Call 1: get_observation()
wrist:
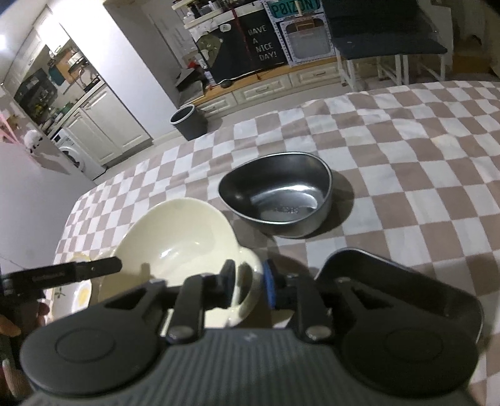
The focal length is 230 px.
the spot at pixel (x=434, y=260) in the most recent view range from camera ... 16 cm
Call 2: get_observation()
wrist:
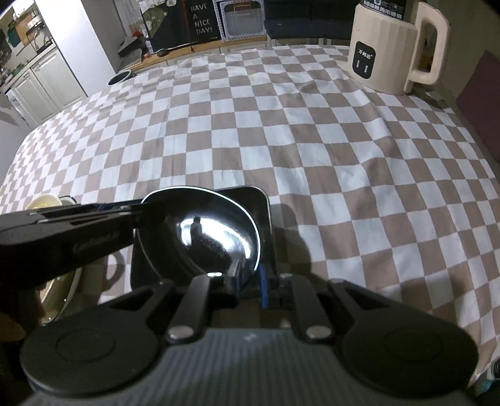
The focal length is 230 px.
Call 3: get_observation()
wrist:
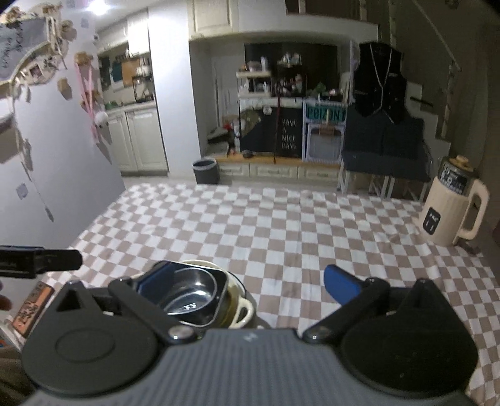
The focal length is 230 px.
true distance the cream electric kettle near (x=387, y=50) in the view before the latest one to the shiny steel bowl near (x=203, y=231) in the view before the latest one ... 41 cm
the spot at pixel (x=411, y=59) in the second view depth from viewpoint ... 27 cm
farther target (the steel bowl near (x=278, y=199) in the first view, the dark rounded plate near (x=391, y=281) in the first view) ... The steel bowl
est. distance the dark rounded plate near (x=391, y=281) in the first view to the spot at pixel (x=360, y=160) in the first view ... 15 cm
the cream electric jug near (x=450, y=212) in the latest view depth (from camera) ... 43 cm
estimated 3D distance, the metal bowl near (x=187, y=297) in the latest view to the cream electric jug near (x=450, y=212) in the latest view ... 63 cm
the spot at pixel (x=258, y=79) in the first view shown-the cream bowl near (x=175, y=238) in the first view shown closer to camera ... The cream bowl near (x=175, y=238) in the first view shown
